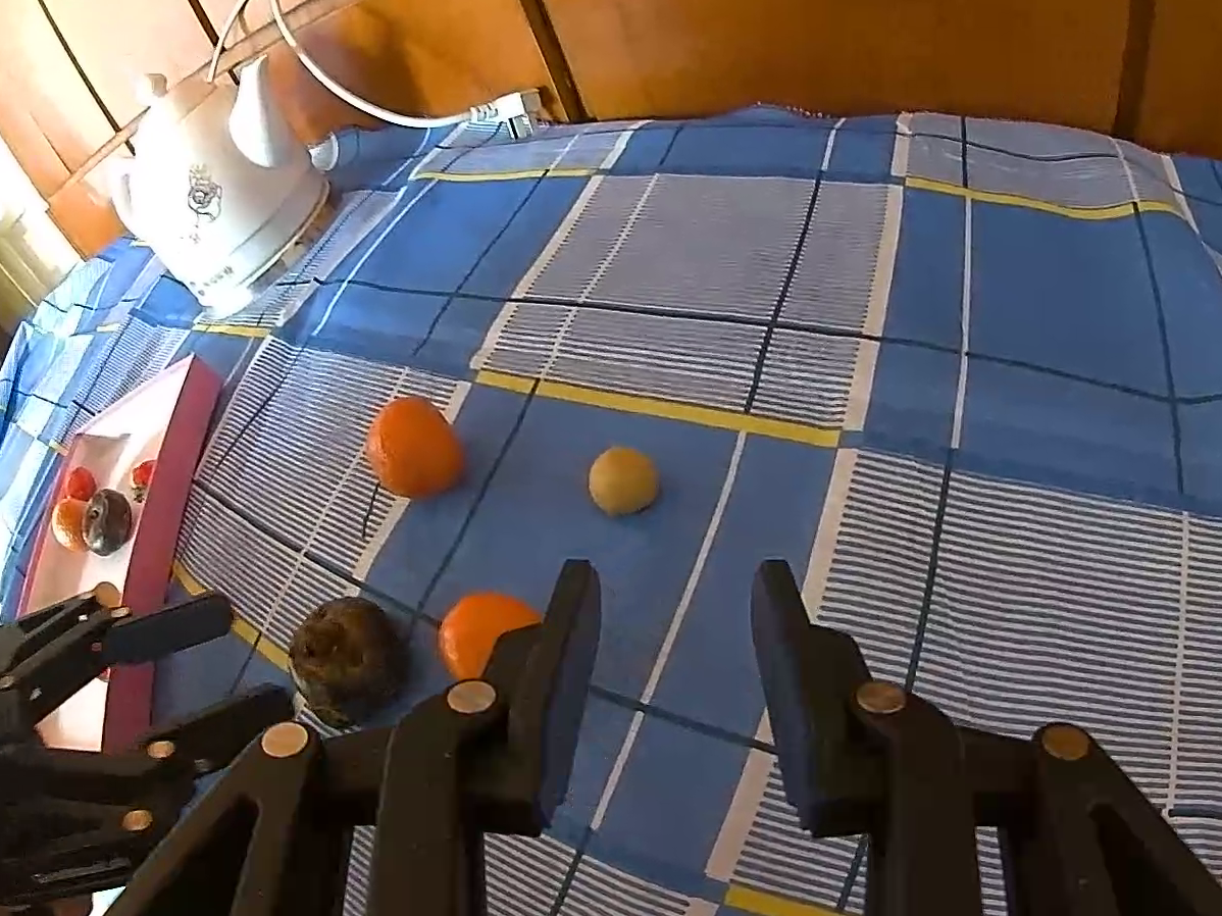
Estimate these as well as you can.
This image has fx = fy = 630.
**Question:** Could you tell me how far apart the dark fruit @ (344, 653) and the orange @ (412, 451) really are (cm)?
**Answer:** 8.1 cm

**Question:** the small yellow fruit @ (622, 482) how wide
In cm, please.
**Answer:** 2.4 cm

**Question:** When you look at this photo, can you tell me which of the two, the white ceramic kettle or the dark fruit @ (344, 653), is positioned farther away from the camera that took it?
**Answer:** the white ceramic kettle

